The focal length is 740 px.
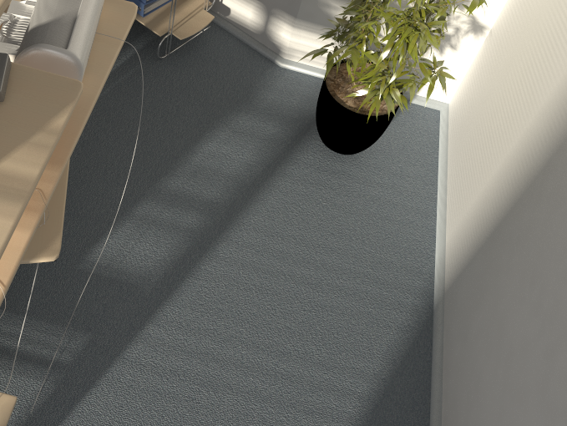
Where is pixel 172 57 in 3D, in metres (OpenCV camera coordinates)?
(-0.50, -0.71, 3.32)

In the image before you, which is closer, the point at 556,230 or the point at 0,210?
the point at 0,210

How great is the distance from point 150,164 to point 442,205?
122 cm

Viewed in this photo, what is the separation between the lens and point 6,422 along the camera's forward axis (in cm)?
211

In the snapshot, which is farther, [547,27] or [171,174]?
[171,174]

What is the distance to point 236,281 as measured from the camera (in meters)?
2.71

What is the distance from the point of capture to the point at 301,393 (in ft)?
8.25

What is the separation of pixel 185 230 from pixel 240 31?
3.84 feet

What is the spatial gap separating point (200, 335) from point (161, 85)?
1198 millimetres

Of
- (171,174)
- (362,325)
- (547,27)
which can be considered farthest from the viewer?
(171,174)

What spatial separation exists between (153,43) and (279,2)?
0.61 metres

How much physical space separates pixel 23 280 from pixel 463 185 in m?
1.70

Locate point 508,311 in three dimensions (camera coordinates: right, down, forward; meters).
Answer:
(0.66, 0.29, 2.23)

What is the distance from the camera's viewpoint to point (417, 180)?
3201mm

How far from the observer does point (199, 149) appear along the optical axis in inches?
119

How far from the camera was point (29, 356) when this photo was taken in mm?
2374

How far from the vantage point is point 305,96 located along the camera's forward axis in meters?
3.36

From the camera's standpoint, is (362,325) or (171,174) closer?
(362,325)

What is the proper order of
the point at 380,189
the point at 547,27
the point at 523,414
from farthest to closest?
1. the point at 380,189
2. the point at 547,27
3. the point at 523,414

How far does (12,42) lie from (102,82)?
302 mm

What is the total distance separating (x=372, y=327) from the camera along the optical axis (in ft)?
8.94

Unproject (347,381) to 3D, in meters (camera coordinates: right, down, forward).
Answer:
(0.22, 0.58, 2.58)

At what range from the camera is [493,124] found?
2796 mm
